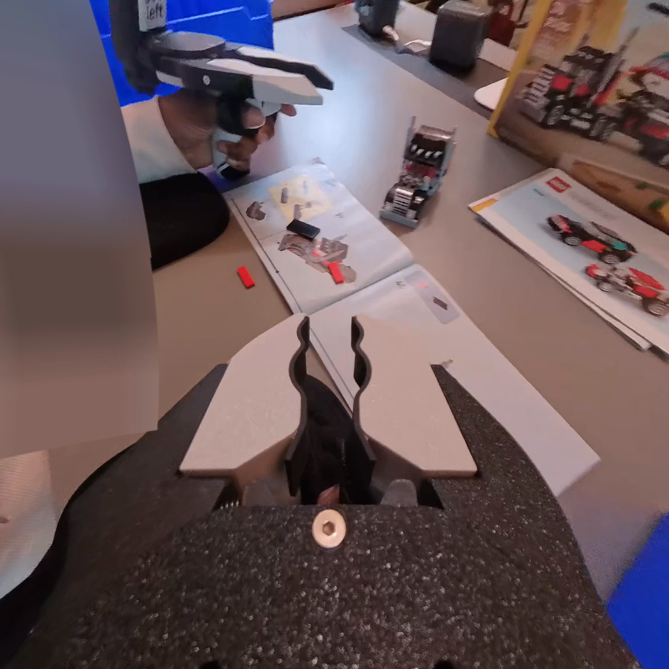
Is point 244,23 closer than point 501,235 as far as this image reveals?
No

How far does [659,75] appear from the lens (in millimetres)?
229

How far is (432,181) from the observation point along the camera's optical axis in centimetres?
28.6

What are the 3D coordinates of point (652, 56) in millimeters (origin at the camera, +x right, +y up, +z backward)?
(258, 225, -227)

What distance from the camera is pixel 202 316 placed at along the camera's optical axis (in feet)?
0.80

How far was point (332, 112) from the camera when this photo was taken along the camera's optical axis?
1.304 ft

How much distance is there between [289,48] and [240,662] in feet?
2.38

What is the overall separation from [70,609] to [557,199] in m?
0.42

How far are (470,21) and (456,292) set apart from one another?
45.4 cm

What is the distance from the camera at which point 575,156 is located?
0.990ft

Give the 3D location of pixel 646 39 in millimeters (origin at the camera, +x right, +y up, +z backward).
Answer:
(251, 237, -226)

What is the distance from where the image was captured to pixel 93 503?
16.1cm

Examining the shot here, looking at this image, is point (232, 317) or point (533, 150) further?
point (533, 150)

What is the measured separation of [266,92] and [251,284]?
0.15m

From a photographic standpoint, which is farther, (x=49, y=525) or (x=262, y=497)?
(x=49, y=525)

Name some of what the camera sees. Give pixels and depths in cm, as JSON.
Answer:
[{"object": "booklet", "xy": [362, 246], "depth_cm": 27.6}, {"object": "red tile", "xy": [246, 277], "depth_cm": 26.0}]

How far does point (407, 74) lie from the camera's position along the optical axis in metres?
0.45

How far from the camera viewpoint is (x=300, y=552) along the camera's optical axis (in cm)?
4.7
